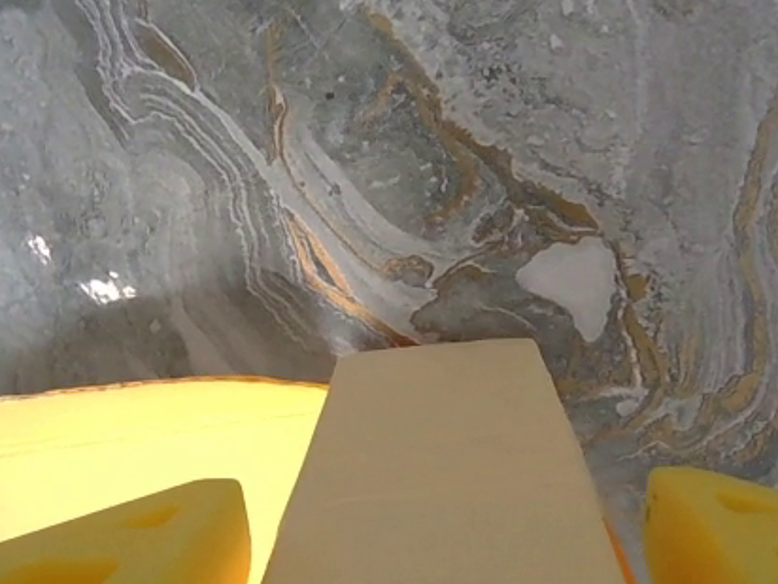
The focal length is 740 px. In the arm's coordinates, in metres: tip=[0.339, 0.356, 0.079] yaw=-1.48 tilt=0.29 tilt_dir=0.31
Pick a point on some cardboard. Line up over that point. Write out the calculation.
Cardboard: at (444, 550)
Spot straight below the gripper: (445, 508)
Error right in the image ≈ 0.001 m
Error up in the image ≈ 0.003 m
Image right, in the arm's axes = (cos(yaw), sin(yaw)) = (cos(-1.48), sin(-1.48)) = (0.091, -0.996)
Image up, in the arm's axes = (-sin(yaw), cos(yaw)) = (0.996, 0.091)
Move = error right · image right + error up · image up = 0.001 · (0.091, -0.996) + 0.003 · (0.996, 0.091) = (0.003, -0.001) m
Target = tip + move = (0.339, 0.356) + (0.003, -0.001) = (0.342, 0.355) m
Distance to move = √(0.003² + (-0.001)²) = 0.003 m
Lined up before the move (within 0.02 m)? 0.003 < 0.02, so yes
